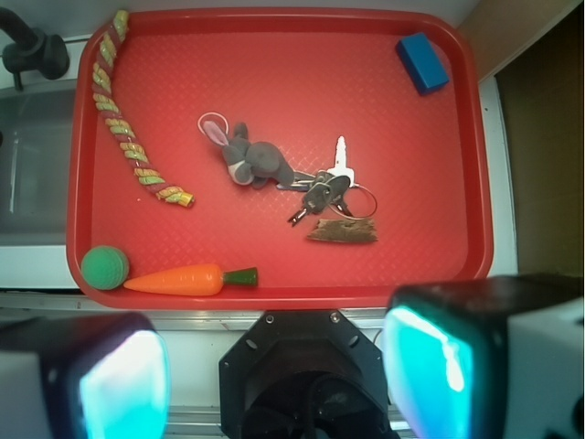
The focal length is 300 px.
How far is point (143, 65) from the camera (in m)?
0.30
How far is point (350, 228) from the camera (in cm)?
27.8
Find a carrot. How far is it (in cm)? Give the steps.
Location: (187, 279)
Edges: (127, 280), (257, 280)
Span in the image = 257 − 127 = 130 px
True span ≈ 11.8 cm
Depth = focal length × true span ÷ span in the image = 300 × 11.8 ÷ 130 = 27.2 cm
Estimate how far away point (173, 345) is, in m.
0.28
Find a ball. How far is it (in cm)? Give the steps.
Location: (104, 267)
Edges: (80, 267), (129, 267)
Span in the image = 129 − 80 = 49 px
True span ≈ 4.1 cm
Depth = focal length × true span ÷ span in the image = 300 × 4.1 ÷ 49 = 25.1 cm
